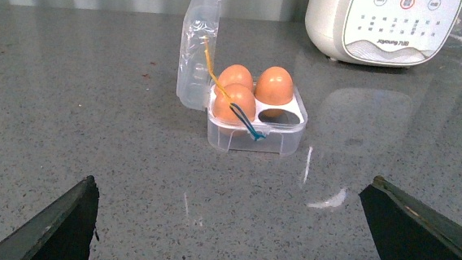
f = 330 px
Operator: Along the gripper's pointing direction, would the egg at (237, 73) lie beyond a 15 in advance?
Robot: no
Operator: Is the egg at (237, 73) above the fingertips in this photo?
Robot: yes
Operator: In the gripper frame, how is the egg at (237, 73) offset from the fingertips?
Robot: 1.2 in to the right / 2.4 in down / 9.7 in forward
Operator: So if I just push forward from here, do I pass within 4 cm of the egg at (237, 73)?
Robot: no
